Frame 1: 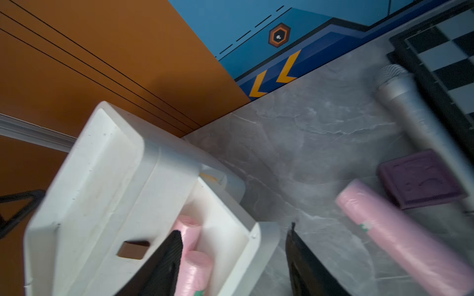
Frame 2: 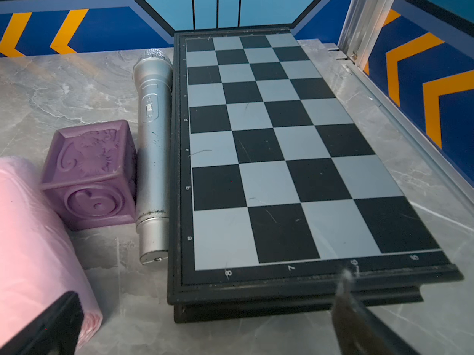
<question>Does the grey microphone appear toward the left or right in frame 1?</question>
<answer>Right</answer>
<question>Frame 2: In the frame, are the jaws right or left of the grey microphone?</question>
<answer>Right</answer>
